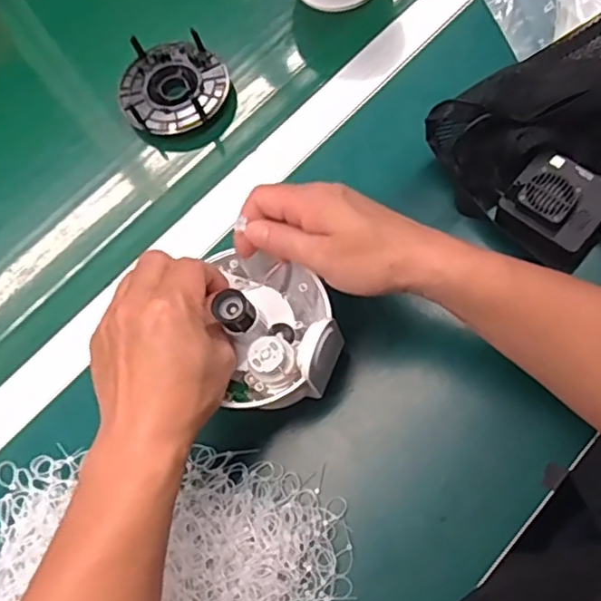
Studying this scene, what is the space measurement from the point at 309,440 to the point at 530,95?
333 millimetres

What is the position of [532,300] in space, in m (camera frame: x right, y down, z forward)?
(0.148, 0.000, 0.362)

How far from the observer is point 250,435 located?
1.567 feet

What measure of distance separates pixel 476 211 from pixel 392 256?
0.156m

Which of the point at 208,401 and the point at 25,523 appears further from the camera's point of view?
the point at 25,523

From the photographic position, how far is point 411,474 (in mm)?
442

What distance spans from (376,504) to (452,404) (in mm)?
100

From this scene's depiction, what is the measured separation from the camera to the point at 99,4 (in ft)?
2.839

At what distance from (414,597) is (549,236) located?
293mm

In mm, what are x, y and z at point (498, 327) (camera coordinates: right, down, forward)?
(132, 18, 381)

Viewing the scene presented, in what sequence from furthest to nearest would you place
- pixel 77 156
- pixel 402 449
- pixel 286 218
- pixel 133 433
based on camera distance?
1. pixel 77 156
2. pixel 402 449
3. pixel 286 218
4. pixel 133 433

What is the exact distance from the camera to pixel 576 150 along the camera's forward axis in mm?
471

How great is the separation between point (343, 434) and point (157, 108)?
345 millimetres

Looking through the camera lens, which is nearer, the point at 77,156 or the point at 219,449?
the point at 219,449

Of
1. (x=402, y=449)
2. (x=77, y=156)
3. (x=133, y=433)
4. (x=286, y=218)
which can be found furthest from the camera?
(x=77, y=156)

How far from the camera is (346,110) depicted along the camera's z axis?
0.577 m

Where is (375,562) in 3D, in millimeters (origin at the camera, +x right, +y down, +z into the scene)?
(56, 193, 426)

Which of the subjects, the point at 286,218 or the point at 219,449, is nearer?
the point at 286,218

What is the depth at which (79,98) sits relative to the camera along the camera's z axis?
91.8 centimetres

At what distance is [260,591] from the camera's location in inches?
16.36

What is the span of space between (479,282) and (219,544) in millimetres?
258

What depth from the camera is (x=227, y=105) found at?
602 millimetres

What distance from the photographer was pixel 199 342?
0.376 metres
